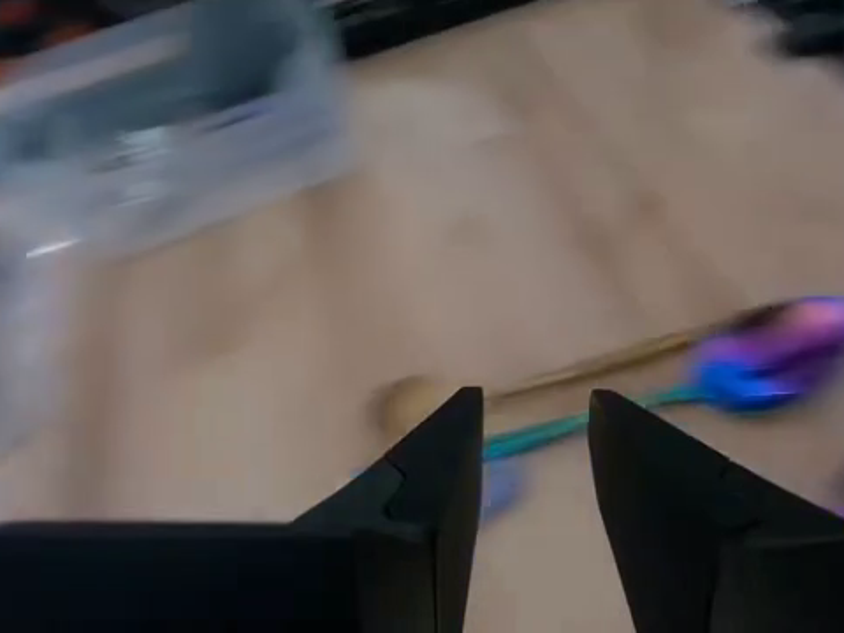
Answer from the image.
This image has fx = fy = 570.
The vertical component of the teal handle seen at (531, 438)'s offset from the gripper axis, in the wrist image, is 6.8 centimeters down.
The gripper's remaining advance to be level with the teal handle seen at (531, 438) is 10.4 centimeters.
